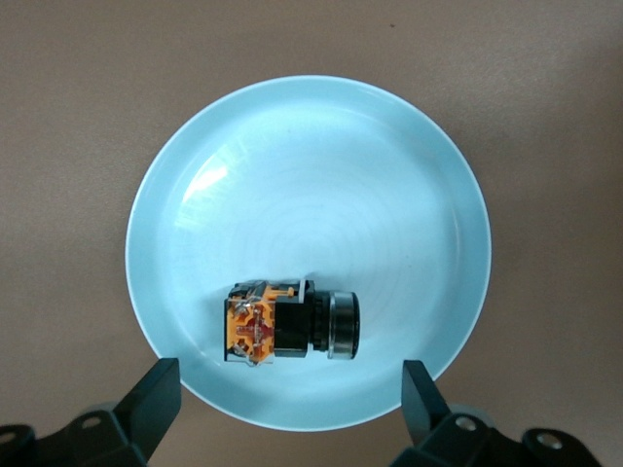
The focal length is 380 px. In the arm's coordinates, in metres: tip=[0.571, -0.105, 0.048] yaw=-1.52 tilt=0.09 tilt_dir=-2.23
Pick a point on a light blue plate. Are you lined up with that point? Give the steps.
Light blue plate: at (318, 179)
Spot straight below the gripper: (290, 357)
Error right in the picture ≈ 0.017 m
Error up in the picture ≈ 0.087 m
Picture right, in the arm's axes = (cos(yaw), sin(yaw)) = (cos(-1.52), sin(-1.52)) = (0.051, -0.999)
Picture up, in the arm's axes = (-sin(yaw), cos(yaw)) = (0.999, 0.051)
Move = error right × picture right + error up × picture up = 0.017 × (0.051, -0.999) + 0.087 × (0.999, 0.051) = (0.088, -0.013) m
Goal = tip + move = (0.571, -0.105) + (0.088, -0.013) = (0.659, -0.118) m
Distance to move = √(0.088² + (-0.013)²) = 0.089 m
Lined up (within 0.02 m)? 0.089 ≥ 0.02, so no
